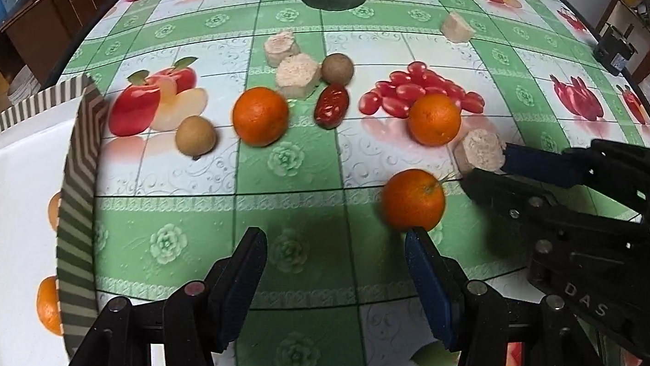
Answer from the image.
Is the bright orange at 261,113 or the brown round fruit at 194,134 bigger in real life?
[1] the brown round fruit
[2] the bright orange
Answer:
[2] the bright orange
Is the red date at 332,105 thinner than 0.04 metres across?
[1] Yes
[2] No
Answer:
[1] Yes
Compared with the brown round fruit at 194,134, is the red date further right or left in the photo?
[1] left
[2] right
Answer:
[2] right
